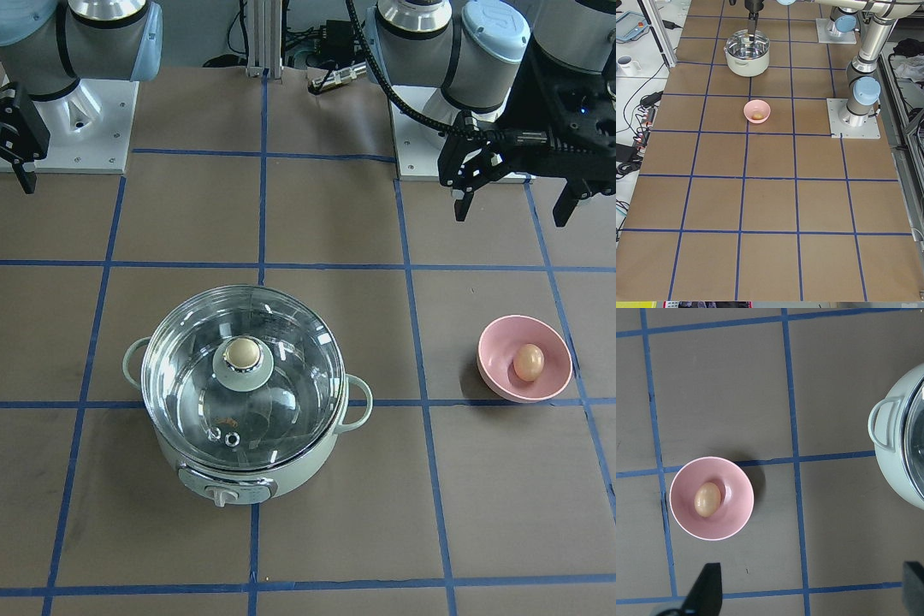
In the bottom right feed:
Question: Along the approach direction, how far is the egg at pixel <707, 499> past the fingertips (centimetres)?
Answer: 32.7 centimetres

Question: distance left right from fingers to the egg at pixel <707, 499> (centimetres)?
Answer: left by 14.4 centimetres

